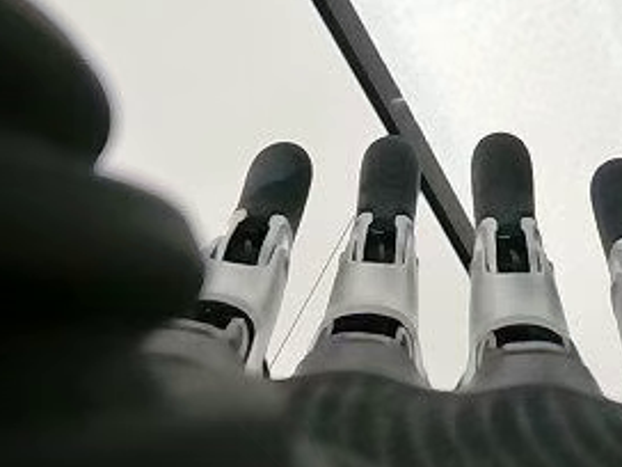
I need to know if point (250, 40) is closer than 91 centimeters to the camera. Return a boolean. true
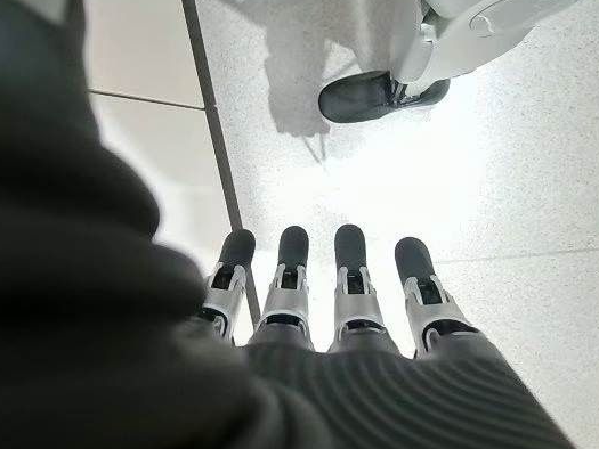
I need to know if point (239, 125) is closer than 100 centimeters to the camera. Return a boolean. true
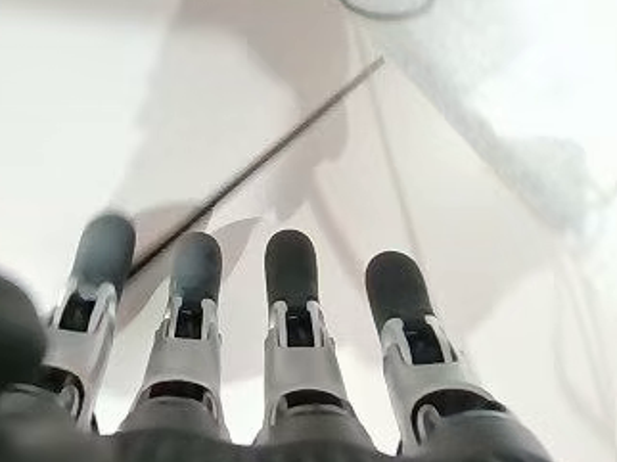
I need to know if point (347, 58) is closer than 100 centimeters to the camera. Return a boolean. true
